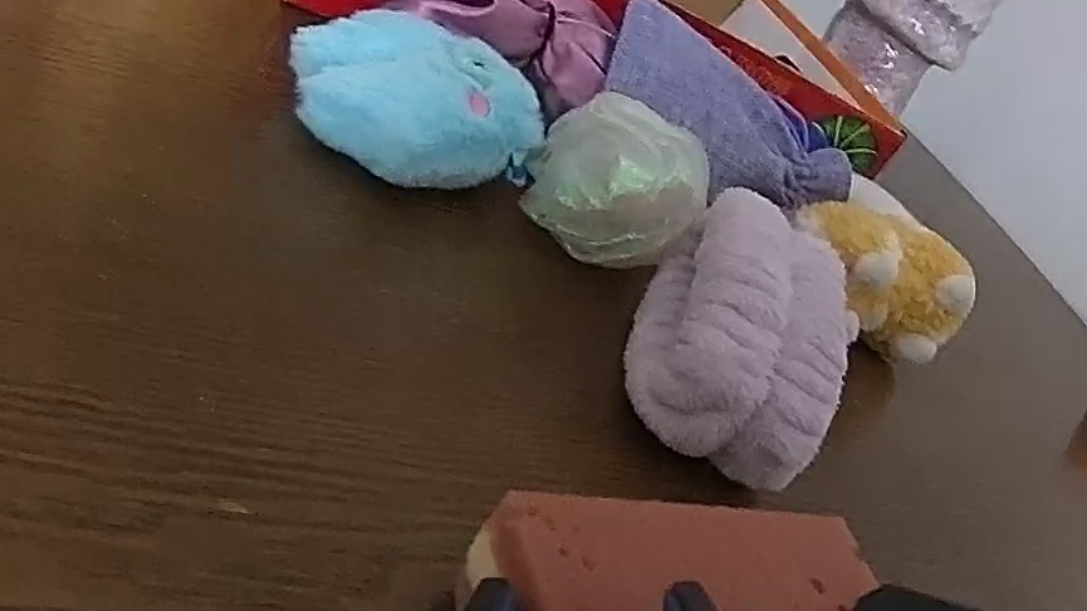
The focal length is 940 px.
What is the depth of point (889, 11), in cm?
73.0
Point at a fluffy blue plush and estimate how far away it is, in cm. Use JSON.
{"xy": [414, 104], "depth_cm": 27.5}
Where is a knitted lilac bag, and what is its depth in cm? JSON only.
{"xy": [715, 98], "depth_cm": 36.3}
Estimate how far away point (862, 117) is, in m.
0.457
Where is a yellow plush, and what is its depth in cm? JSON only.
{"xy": [904, 280], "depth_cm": 37.4}
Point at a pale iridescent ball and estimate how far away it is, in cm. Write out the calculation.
Position in the image: (621, 174)
Opposite edges: (562, 244), (671, 123)
Apparent size = √((671 - 562)² + (244 - 123)²) = 163 px
Real size ≈ 5.4 cm
Distance from the camera = focal length × real size / apparent size = 940 × 5.4 / 163 = 31.1 cm
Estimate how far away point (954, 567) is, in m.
0.311
